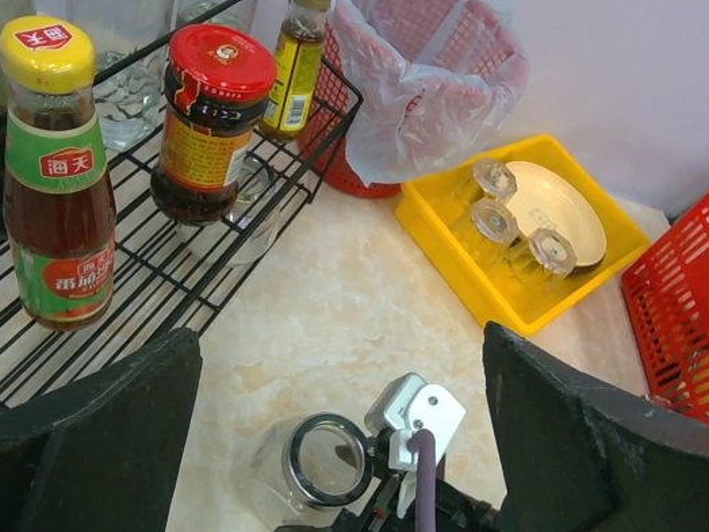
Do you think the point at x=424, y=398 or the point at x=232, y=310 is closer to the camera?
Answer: the point at x=424, y=398
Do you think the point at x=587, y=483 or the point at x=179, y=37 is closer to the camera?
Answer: the point at x=587, y=483
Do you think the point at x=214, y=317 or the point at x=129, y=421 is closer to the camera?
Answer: the point at x=129, y=421
